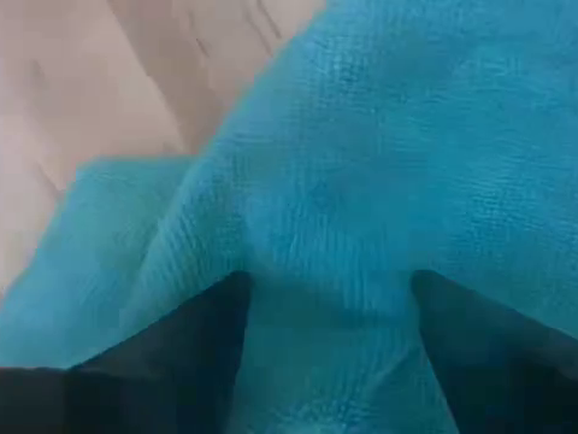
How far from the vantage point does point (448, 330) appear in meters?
0.087

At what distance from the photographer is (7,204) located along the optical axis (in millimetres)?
132

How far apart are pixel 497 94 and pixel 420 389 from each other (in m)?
0.079

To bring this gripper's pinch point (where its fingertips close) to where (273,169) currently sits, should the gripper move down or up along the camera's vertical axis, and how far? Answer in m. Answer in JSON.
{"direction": "up", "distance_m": 0.031}

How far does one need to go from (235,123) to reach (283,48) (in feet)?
0.079

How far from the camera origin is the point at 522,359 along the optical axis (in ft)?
0.209

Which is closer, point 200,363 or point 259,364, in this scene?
point 200,363

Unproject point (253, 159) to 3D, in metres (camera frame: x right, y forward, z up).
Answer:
(-0.009, 0.100, 0.015)

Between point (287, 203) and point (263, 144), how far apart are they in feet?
0.053

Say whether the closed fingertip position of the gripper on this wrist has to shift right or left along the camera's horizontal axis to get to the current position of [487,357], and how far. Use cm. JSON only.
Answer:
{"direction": "right", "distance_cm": 2.5}

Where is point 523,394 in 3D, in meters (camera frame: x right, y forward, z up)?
(0.039, 0.064, -0.029)

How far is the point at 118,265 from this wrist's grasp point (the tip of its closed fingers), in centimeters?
6.0

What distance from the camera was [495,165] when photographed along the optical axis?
100 mm

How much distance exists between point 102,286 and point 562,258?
124 millimetres

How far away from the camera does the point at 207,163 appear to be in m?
0.101

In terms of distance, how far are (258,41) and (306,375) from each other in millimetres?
93

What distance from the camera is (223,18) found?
11.1cm

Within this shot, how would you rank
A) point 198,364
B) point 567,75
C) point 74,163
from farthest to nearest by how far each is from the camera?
point 74,163, point 567,75, point 198,364

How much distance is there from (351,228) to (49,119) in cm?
10.0

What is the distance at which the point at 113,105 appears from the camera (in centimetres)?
12.0

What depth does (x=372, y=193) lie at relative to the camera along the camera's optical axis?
0.102 metres

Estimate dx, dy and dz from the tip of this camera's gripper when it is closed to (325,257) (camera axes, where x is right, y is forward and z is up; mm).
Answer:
(-3, -6, 9)

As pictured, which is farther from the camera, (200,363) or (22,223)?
(22,223)

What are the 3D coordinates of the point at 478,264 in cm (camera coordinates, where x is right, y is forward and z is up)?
(5.0, 10.2, -1.3)

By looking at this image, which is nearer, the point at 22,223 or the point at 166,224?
the point at 166,224

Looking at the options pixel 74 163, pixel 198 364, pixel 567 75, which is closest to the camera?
pixel 198 364

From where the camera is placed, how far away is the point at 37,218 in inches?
5.18
